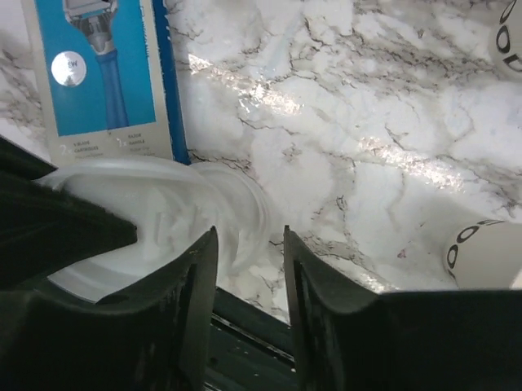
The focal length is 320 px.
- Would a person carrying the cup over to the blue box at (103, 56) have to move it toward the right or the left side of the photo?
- Left
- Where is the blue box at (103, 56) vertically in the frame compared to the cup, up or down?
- Up
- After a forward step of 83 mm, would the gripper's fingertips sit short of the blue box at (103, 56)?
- Yes
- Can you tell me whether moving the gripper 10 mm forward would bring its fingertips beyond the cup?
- No
